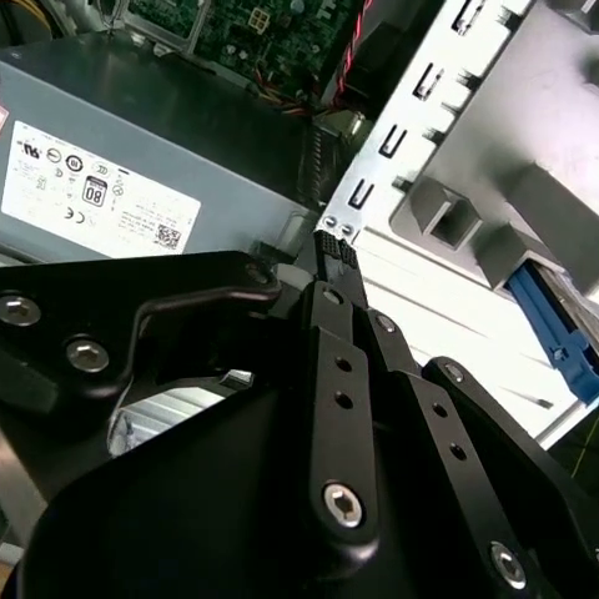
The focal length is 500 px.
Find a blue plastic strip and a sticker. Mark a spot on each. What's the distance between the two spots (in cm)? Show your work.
Blue plastic strip: pixel (565, 346), depth ≈ 27.2 cm
Sticker: pixel (105, 206), depth ≈ 20.7 cm
Gap in the image plane ≈ 23.9 cm
Depth gap = 27.2 - 20.7 = 6.5 cm
Distance = √(gap in the image plane² + depth gap²) = √(23.9² + 6.5²) = 24.8 cm
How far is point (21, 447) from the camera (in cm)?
6.7
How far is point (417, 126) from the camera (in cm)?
16.9
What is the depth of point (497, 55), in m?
0.31
